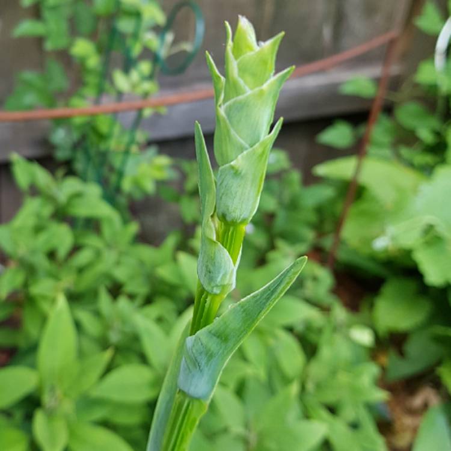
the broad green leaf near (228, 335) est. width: 1.2 cm
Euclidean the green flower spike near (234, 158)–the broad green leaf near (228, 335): 6.5 cm
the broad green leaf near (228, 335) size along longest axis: 6.5 cm
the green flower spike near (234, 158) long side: 10.0 cm
